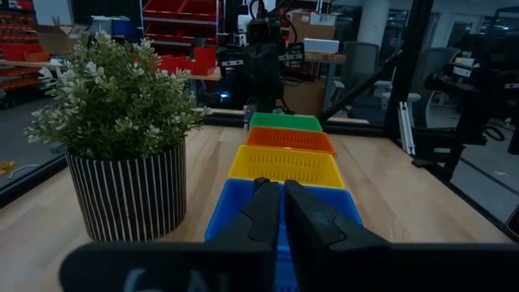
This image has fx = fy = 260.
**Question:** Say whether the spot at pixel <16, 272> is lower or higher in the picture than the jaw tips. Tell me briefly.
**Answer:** The spot at pixel <16, 272> is lower in the picture.

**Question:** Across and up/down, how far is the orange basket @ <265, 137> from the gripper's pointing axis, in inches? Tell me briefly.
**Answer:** Shift 0.1 inches to the left and 3.7 inches down.

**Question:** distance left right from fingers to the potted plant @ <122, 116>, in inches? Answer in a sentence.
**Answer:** With respect to the gripper tips, the lateral displacement of the potted plant @ <122, 116> is 5.9 inches to the left.

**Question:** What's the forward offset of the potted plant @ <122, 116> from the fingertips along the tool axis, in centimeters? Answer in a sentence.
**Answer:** The forward distance from the fingertips along the gripper's axis to the potted plant @ <122, 116> is 15.7 centimeters.

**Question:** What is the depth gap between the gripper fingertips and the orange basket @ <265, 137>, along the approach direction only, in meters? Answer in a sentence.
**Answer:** The orange basket @ <265, 137> lies ahead of the gripper tips, along the gripper axis, by 0.380 meters.

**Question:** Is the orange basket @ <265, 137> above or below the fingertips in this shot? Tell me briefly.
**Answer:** In the shot, the orange basket @ <265, 137> is above the fingertips.

